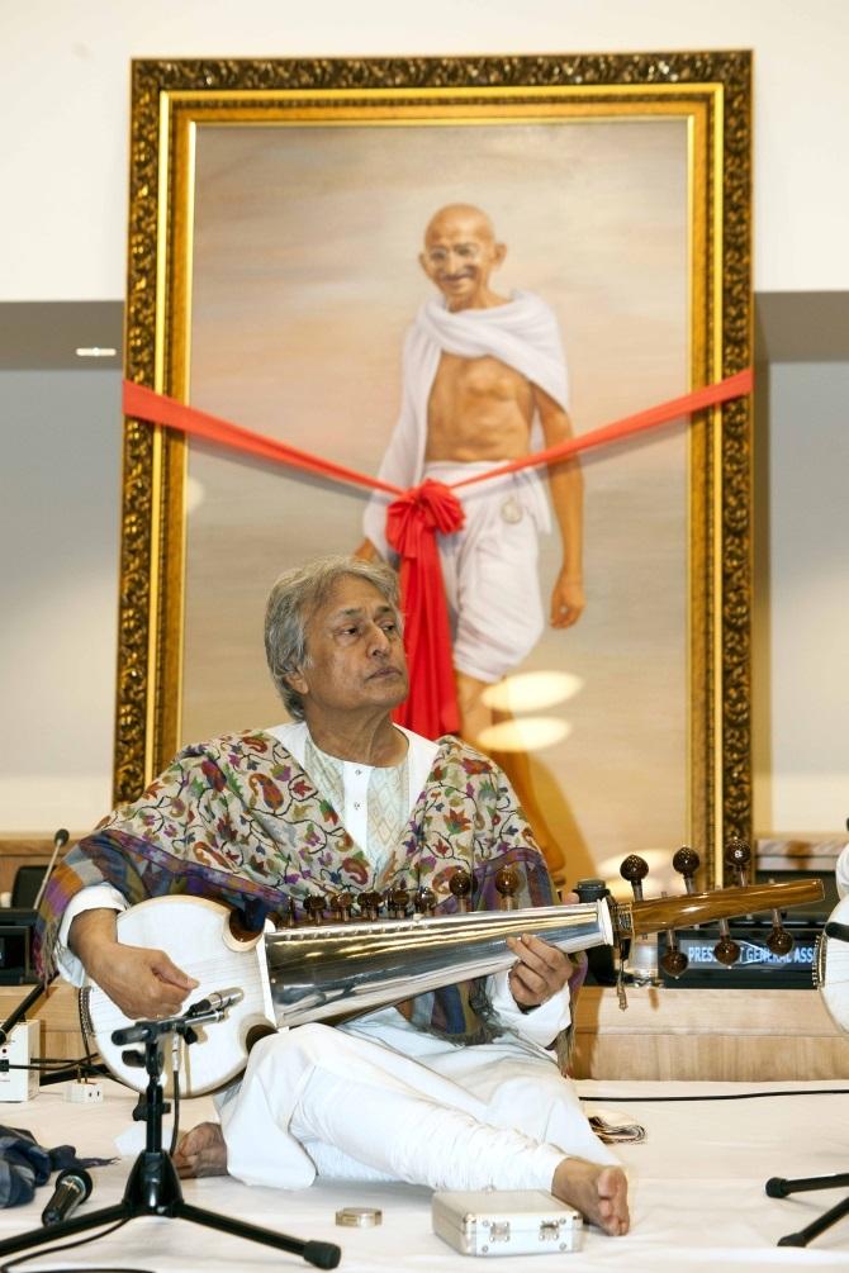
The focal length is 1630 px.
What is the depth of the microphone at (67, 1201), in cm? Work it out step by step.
Edge pixels: (81, 1169), (57, 1224)
Actual span across the line of sight ≈ 8.4 cm
Apparent span = √((81 − 57)² + (1224 − 1169)²) = 60 px
Depth = focal length × actual span ÷ apparent span = 1630 × 8.4 ÷ 60 = 228.2 cm
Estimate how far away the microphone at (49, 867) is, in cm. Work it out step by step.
Edge pixels: (64, 828), (36, 910)
Actual span across the line of sight ≈ 17.8 cm
Apparent span = √((64 − 36)² + (910 − 828)²) = 87 px
Depth = focal length × actual span ÷ apparent span = 1630 × 17.8 ÷ 87 = 333.5 cm
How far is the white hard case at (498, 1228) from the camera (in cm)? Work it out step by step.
Edge pixels: (431, 1223), (583, 1223)
Actual span across the line of sight ≈ 19.7 cm
Apparent span = 583 − 431 = 152 px
Depth = focal length × actual span ÷ apparent span = 1630 × 19.7 ÷ 152 = 211.3 cm
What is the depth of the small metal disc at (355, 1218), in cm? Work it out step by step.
Edge pixels: (334, 1217), (382, 1218)
Actual span across the line of sight ≈ 6.8 cm
Apparent span = √((382 − 334)² + (1218 − 1217)²) = 48 px
Depth = focal length × actual span ÷ apparent span = 1630 × 6.8 ÷ 48 = 230.9 cm
